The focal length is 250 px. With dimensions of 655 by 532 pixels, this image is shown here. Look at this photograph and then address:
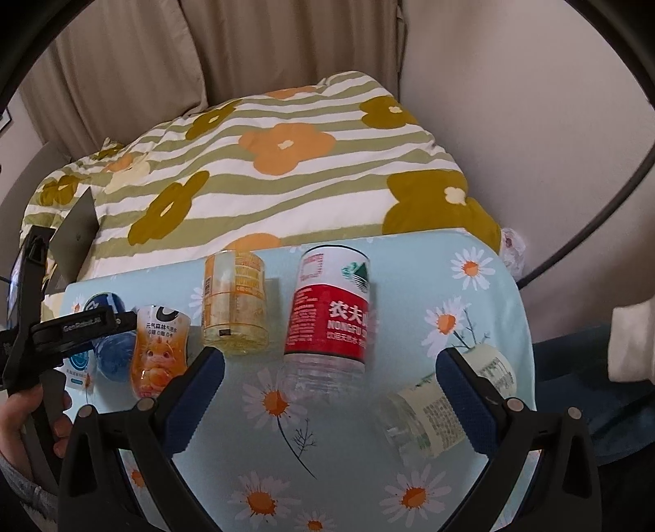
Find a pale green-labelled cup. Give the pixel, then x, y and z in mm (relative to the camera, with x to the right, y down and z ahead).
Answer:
(434, 413), at (69, 87, 136)

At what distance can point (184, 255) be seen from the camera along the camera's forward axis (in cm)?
49.2

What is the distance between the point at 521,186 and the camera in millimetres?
494

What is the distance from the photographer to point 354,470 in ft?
0.553

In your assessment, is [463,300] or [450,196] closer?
[463,300]

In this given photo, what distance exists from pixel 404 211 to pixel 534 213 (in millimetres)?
413

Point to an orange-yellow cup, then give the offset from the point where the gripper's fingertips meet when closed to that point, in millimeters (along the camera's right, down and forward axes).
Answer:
[236, 303], offset (-73, -17, 59)

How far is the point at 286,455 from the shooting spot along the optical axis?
0.177m

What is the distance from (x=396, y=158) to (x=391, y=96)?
468 millimetres

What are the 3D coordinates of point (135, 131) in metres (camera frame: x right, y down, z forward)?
(-1.128, -0.866, 0.948)

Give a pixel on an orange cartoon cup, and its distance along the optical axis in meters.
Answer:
[160,352], 0.175 meters

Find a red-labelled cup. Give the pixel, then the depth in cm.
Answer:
(332, 315), 17.5 cm

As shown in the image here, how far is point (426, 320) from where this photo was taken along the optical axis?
0.757ft

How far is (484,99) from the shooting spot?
0.499m

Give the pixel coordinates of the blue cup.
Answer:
(114,357)

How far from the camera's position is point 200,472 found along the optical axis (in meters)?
0.164

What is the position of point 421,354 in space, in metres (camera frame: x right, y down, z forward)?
(0.086, 0.070, 0.215)

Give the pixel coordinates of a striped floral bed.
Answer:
(287, 164)

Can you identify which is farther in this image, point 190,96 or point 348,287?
point 190,96

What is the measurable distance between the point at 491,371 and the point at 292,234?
1.193 ft

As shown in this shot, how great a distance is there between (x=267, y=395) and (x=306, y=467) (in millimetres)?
75

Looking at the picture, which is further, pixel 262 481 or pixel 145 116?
pixel 145 116

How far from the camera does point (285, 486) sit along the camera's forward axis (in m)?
0.162
